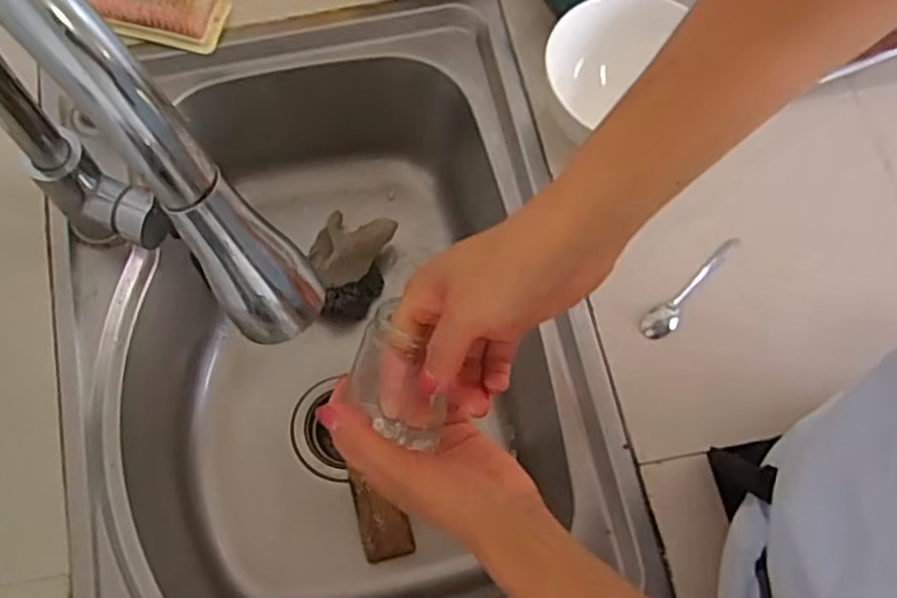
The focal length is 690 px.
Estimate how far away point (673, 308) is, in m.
0.543
